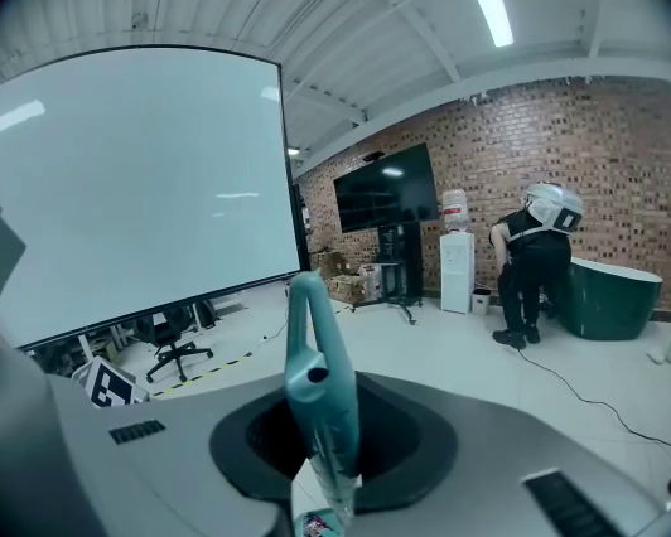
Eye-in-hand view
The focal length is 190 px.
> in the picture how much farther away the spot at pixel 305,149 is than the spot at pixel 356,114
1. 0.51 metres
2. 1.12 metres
2
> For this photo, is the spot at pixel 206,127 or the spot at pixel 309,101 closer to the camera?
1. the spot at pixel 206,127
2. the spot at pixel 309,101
1
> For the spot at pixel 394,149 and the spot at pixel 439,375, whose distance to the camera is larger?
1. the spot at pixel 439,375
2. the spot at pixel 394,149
2
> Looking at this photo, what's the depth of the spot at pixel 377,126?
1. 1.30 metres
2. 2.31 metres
2
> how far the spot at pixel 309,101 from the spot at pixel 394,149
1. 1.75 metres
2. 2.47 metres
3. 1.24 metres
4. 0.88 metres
3
